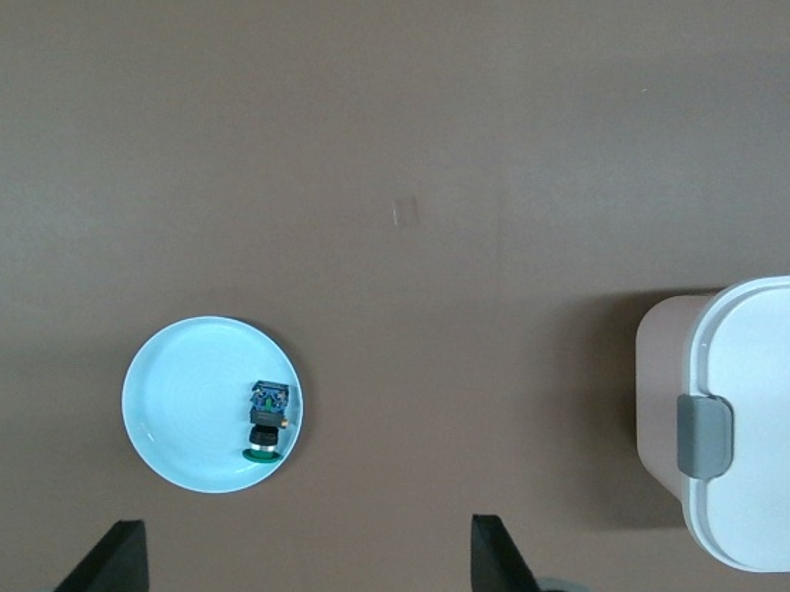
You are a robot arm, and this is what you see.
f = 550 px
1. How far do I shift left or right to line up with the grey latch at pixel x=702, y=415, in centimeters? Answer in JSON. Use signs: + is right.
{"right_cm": 28.1}
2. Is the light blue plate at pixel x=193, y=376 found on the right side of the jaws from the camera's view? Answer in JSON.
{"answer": false}
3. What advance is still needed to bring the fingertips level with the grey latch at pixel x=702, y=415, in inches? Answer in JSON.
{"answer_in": 9.8}
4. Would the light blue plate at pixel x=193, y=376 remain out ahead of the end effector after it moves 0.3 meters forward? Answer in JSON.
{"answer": true}
